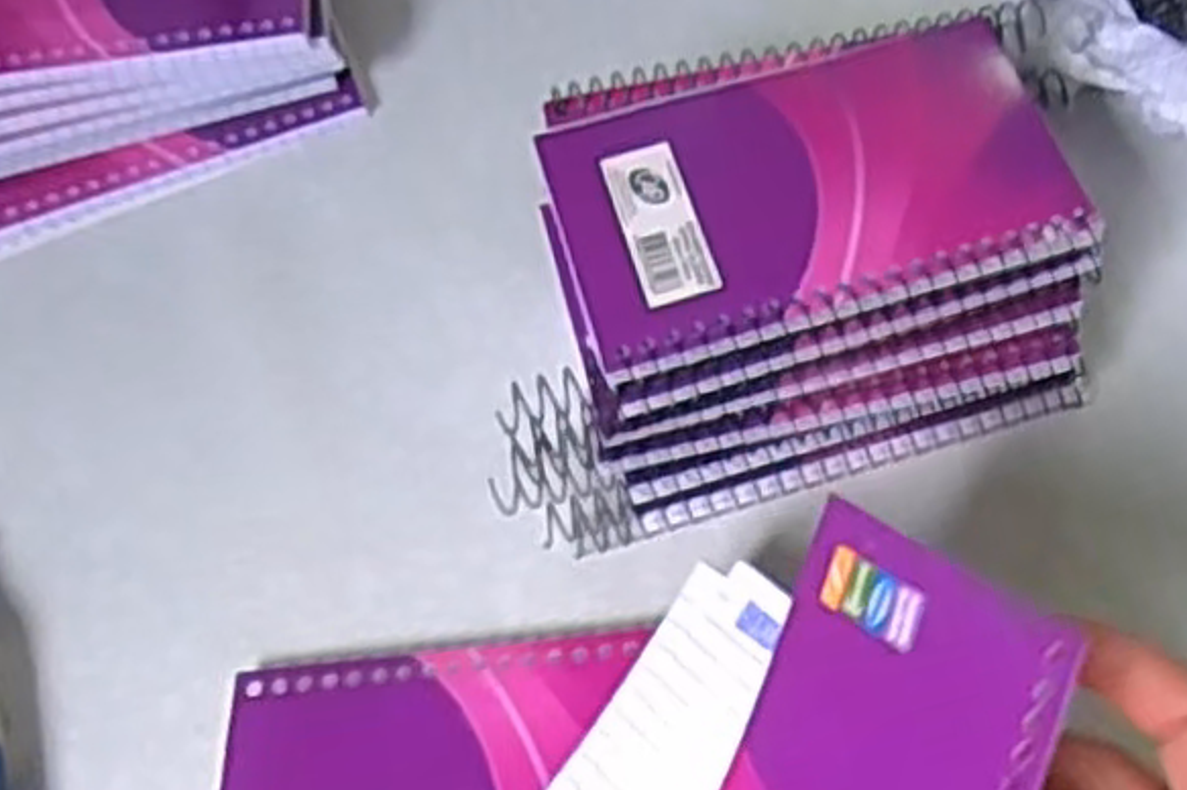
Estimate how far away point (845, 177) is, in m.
0.352
